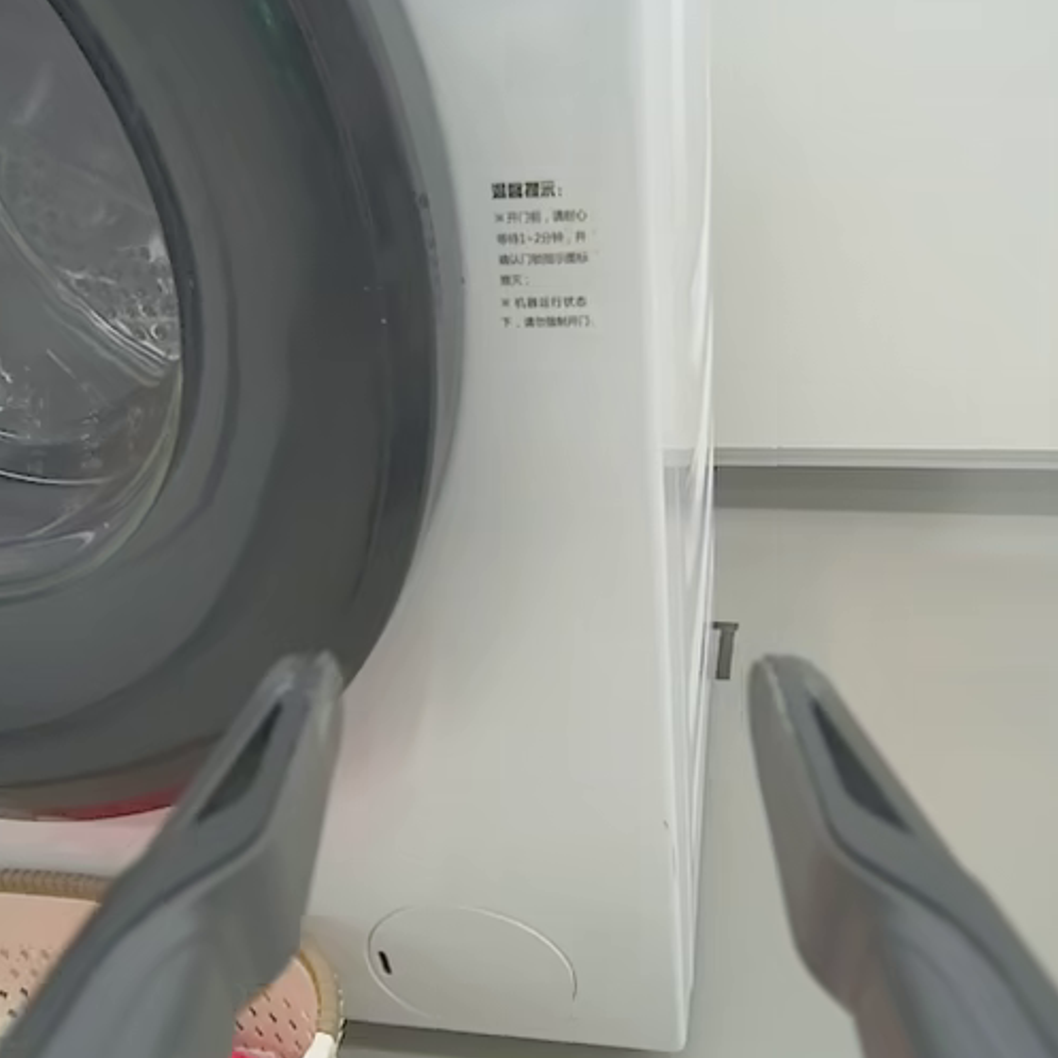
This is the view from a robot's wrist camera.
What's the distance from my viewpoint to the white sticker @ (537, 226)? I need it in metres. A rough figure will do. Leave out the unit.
0.32
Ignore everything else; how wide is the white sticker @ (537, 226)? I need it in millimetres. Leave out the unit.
32
